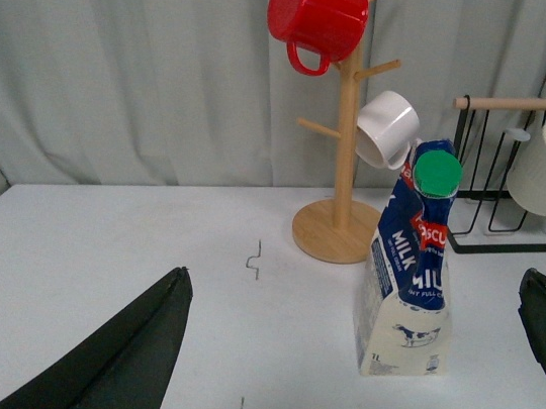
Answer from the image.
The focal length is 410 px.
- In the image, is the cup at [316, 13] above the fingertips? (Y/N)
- Y.
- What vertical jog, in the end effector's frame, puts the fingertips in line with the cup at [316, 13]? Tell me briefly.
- 2.6 cm up.
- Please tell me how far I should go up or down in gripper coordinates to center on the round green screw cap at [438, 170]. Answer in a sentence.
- Shift 5.4 cm down.
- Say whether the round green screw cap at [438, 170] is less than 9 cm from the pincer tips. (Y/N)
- N
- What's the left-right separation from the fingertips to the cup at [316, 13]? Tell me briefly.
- About 0.4 cm to the left.
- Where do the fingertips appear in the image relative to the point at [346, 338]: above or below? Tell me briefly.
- In the image, the fingertips are above the point at [346, 338].
